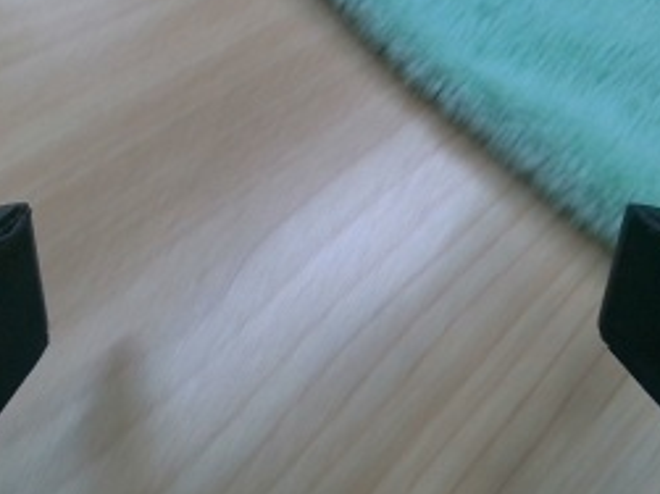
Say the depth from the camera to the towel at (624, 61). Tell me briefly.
It's roughly 0.162m from the lens.

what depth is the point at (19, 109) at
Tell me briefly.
About 0.141m.

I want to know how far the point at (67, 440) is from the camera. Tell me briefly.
The depth is 0.111m.

